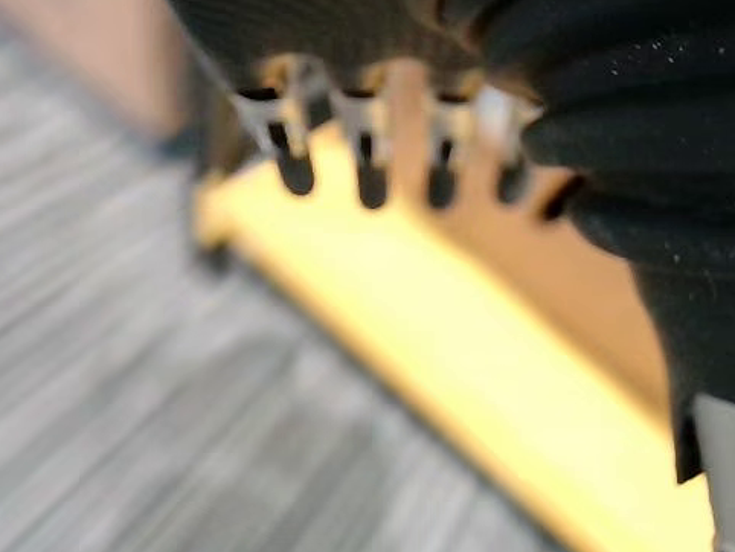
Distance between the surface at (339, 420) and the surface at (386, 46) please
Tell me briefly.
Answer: Close to 54.3 centimetres.
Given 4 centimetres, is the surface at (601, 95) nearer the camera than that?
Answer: no
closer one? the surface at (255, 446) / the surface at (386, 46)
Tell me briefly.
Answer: the surface at (386, 46)
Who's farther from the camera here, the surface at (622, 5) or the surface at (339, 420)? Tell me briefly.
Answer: The surface at (339, 420) is deeper.
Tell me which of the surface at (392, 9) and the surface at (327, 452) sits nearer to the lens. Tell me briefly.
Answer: Should be the surface at (392, 9).
